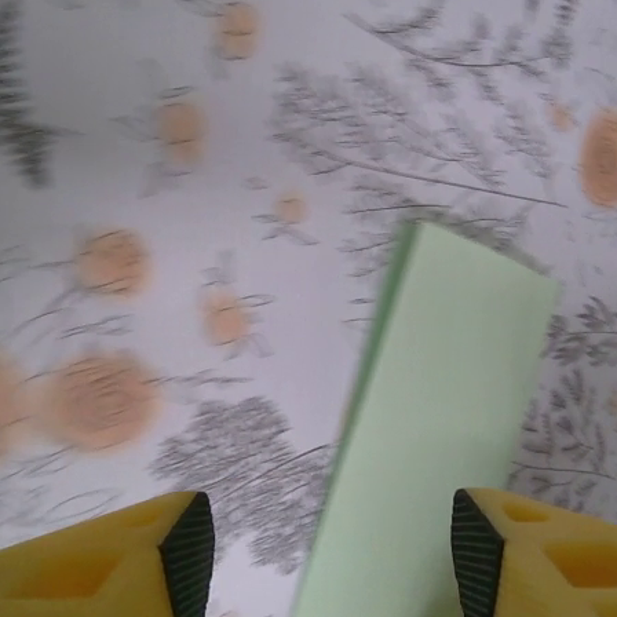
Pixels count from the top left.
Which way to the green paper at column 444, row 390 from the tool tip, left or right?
right
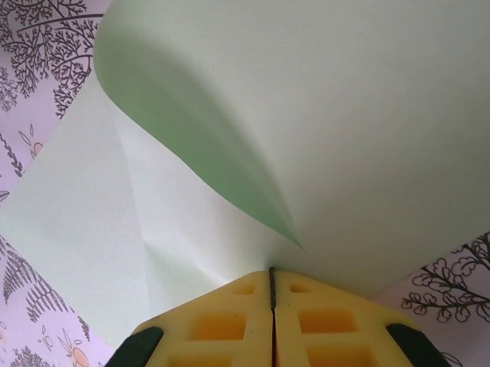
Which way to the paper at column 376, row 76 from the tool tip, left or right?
right
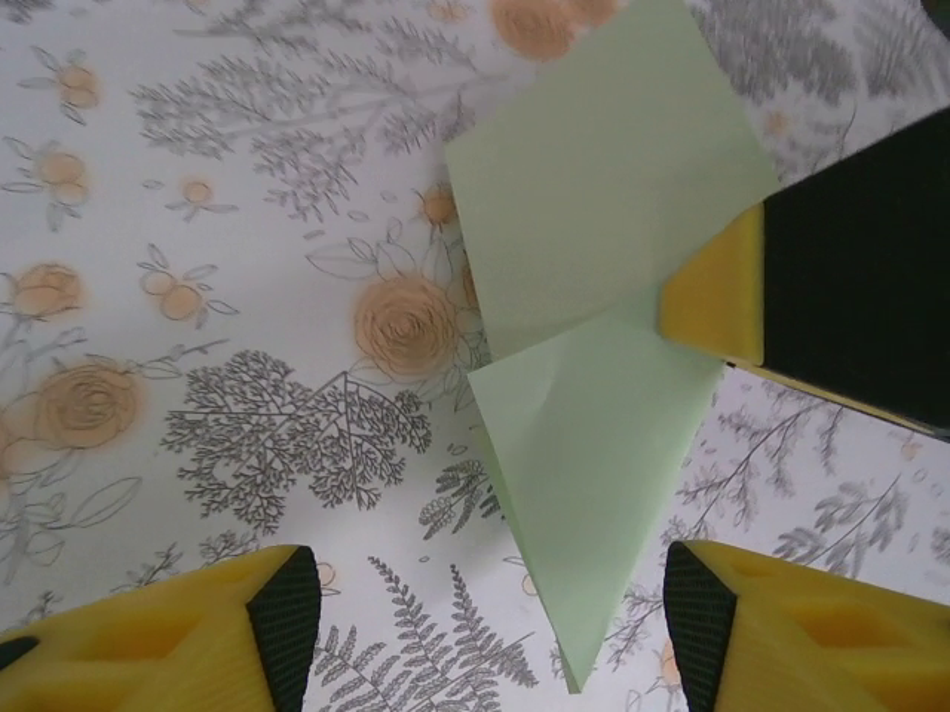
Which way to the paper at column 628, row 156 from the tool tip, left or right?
right
